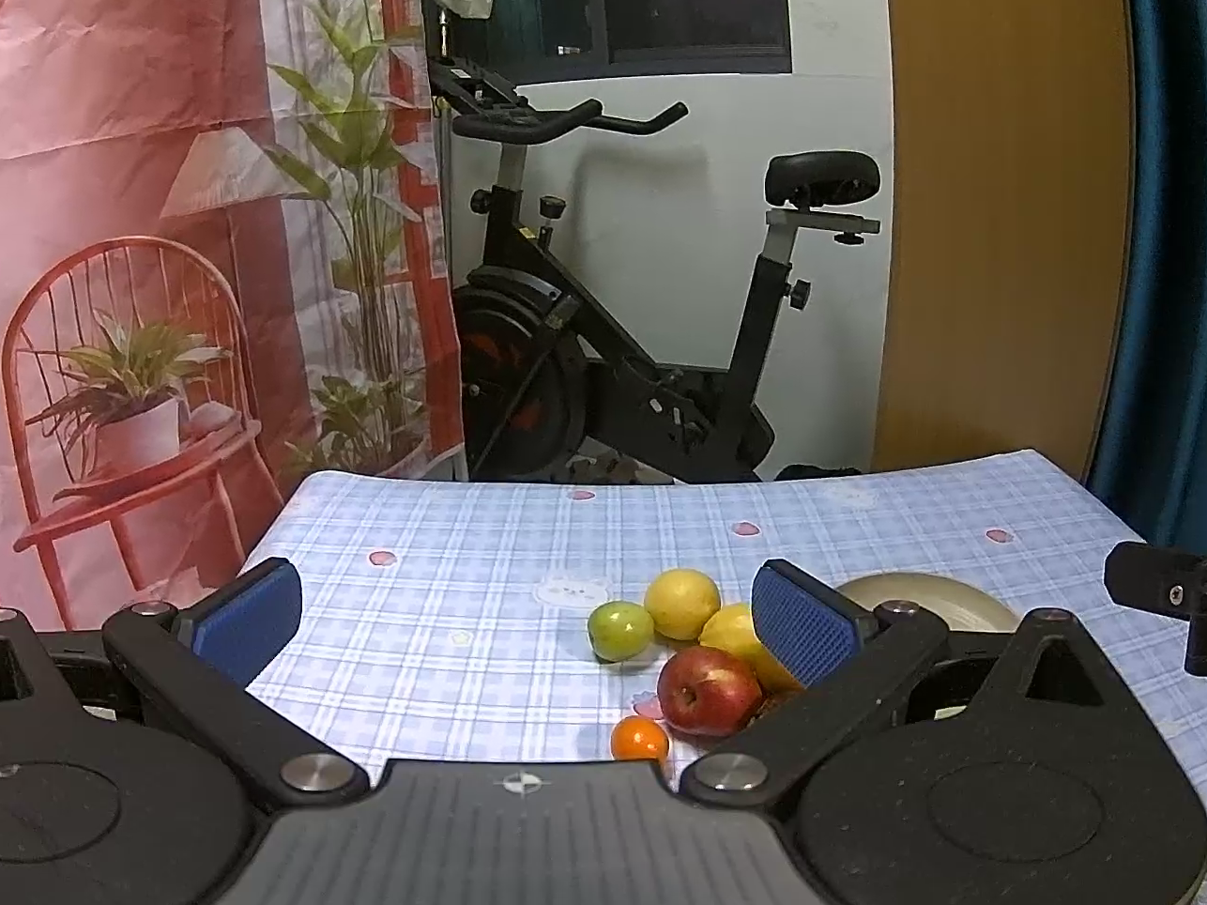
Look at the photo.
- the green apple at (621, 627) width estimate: 4.9 cm.
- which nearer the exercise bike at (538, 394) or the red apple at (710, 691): The red apple.
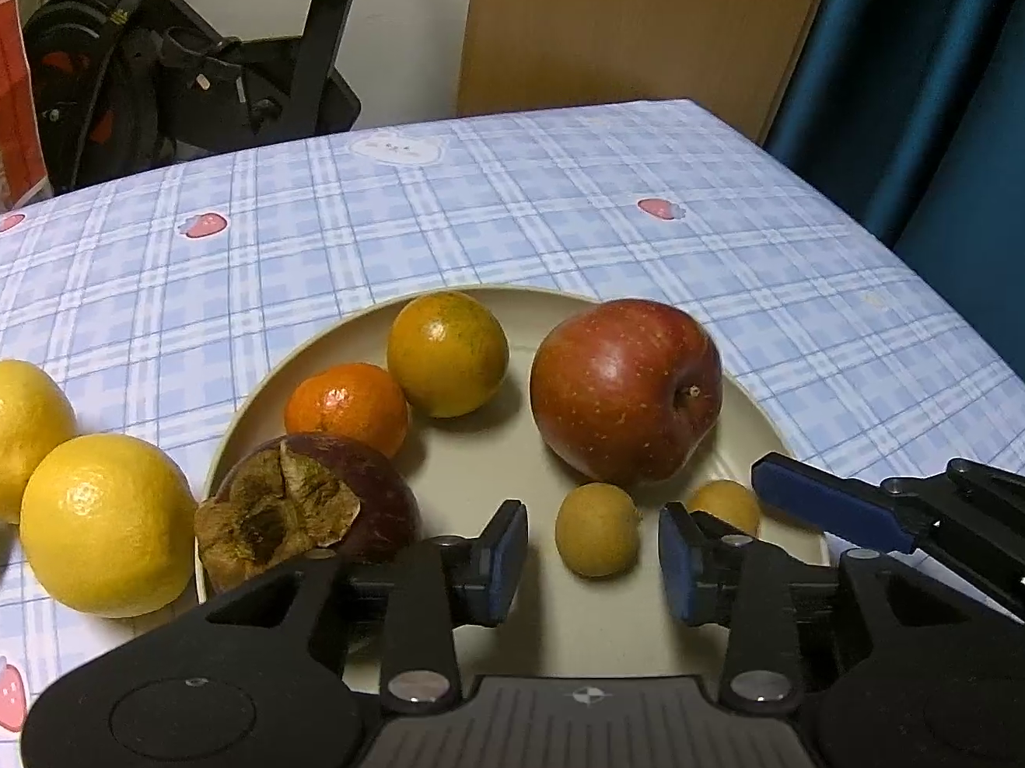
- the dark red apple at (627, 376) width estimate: 6.1 cm.
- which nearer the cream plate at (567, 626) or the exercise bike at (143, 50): The cream plate.
